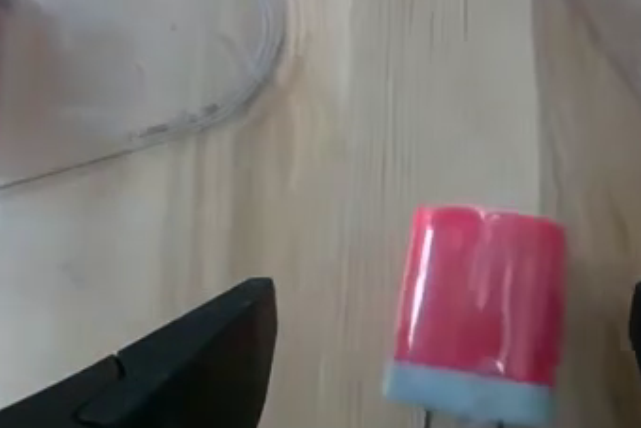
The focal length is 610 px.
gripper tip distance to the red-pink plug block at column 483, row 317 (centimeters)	0.8
